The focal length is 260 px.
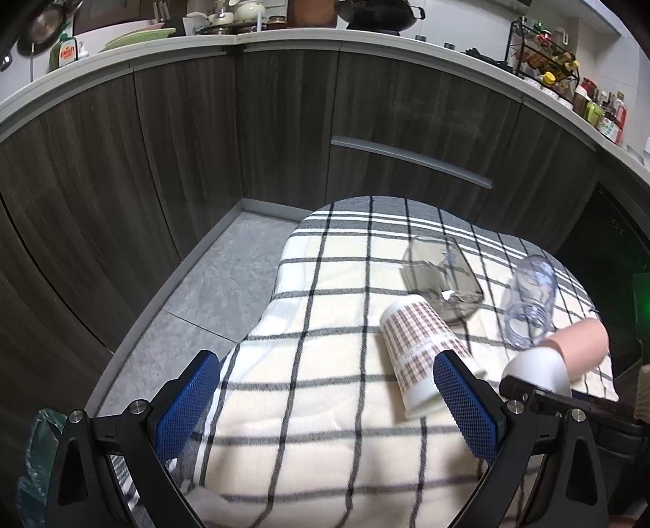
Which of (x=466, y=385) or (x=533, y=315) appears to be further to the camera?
(x=533, y=315)

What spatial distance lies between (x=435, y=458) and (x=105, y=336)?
793 millimetres

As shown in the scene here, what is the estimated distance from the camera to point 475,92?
1.877 ft

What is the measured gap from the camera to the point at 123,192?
49.8cm

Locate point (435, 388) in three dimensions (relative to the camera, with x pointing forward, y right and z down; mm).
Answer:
(152, 75, 84)

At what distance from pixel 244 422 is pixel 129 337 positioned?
70.7 cm

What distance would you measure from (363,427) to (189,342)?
2.349 feet

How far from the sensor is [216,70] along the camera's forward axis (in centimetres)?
63.8

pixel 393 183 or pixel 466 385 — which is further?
pixel 393 183

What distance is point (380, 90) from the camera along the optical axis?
0.679m

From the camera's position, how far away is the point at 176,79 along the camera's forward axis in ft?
1.669

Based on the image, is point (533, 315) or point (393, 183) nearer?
point (533, 315)

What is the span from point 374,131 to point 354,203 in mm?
509

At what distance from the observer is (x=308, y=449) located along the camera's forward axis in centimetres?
16.8

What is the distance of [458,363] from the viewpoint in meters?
0.091

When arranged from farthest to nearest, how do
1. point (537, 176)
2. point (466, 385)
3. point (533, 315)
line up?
point (537, 176) → point (533, 315) → point (466, 385)

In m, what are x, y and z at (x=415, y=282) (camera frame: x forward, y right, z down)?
(0.290, 0.105, 0.021)

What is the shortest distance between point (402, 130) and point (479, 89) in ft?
1.006

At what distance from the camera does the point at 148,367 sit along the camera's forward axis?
24.88 inches

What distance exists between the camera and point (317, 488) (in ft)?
0.471

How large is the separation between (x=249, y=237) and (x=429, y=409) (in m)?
1.008

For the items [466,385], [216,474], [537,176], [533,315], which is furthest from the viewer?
[537,176]

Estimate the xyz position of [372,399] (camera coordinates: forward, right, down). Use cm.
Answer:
(20.2, 4.1, 11.7)
